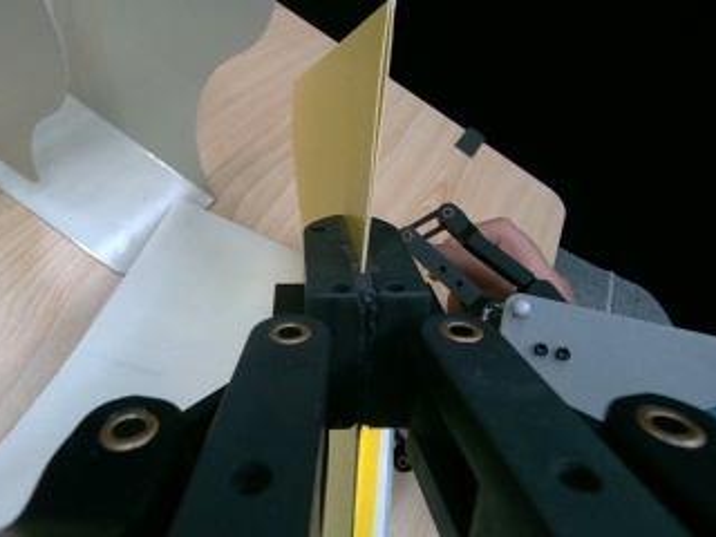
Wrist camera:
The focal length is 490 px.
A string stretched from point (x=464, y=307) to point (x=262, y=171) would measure 18.7 cm.
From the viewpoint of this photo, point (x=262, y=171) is 35.0 cm away.
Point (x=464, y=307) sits 23.9 cm from the camera.
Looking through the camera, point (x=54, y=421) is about 20.8 cm away.
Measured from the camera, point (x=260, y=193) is 33.7 cm away.
